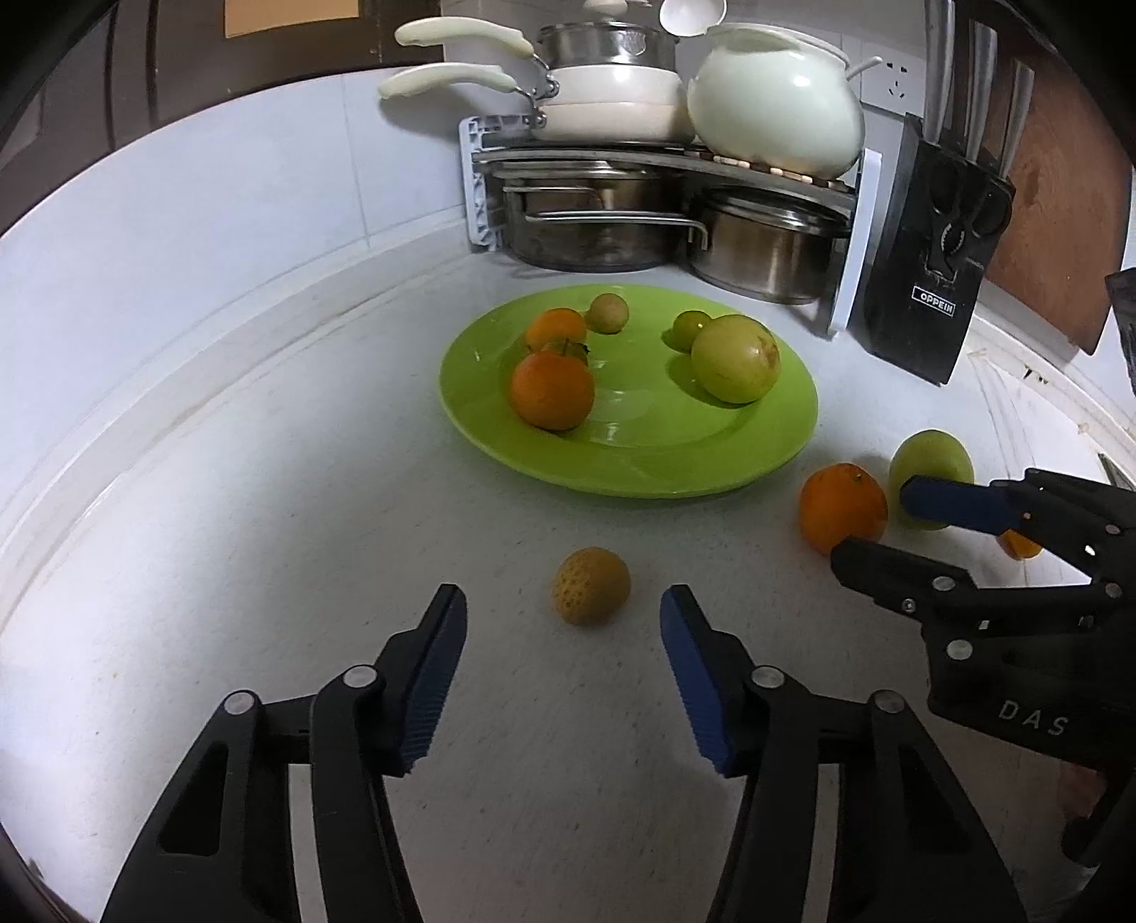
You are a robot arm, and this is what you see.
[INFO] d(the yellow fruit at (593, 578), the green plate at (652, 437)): 10cm
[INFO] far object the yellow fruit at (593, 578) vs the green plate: the green plate
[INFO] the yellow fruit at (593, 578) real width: 3cm
